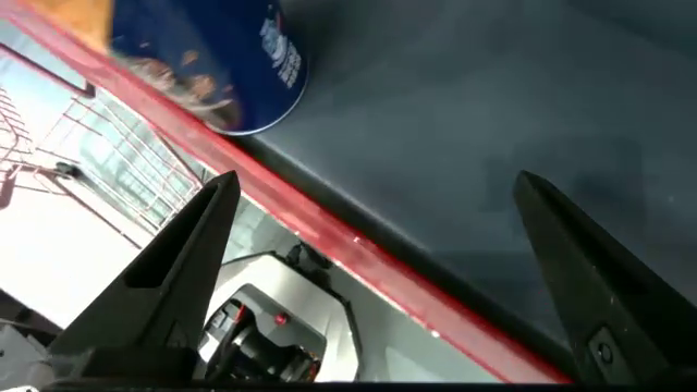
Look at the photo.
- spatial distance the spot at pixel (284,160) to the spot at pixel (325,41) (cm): 6.5
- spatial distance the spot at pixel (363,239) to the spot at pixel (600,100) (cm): 12.3
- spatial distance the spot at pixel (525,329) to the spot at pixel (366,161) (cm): 9.8
